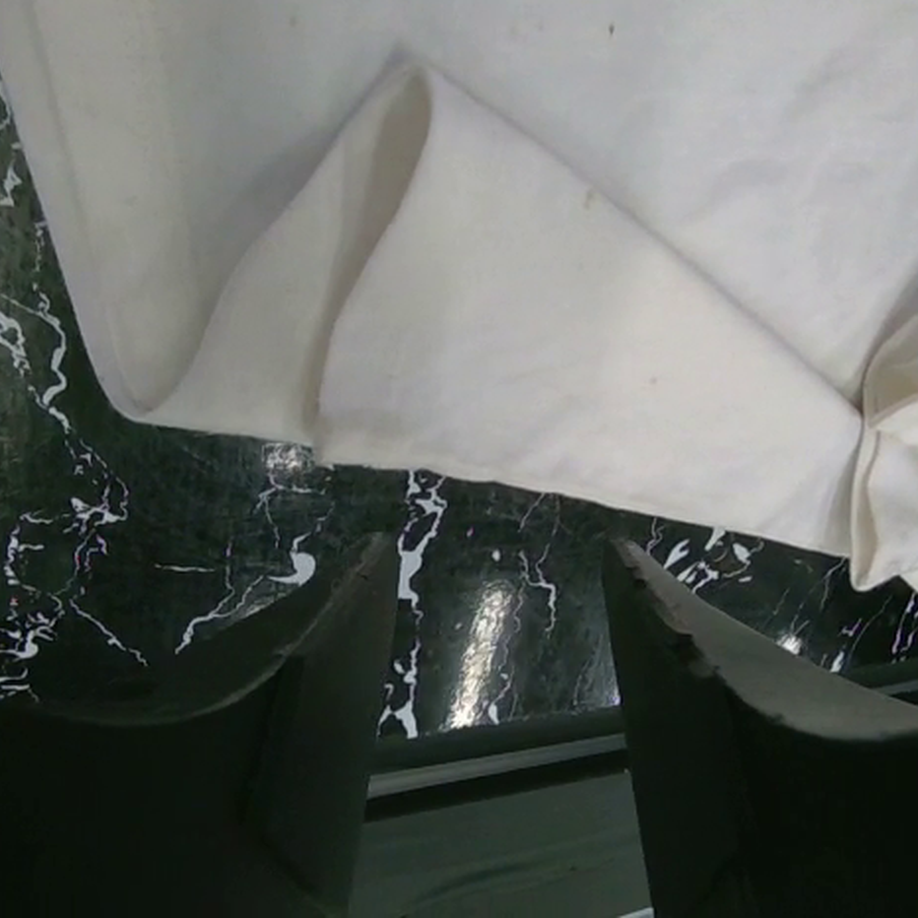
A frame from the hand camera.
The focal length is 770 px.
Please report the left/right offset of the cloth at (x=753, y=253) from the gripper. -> Right 3.0 inches.
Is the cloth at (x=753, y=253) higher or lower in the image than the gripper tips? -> Higher.
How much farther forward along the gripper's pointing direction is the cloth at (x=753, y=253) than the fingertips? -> About 4.6 inches.
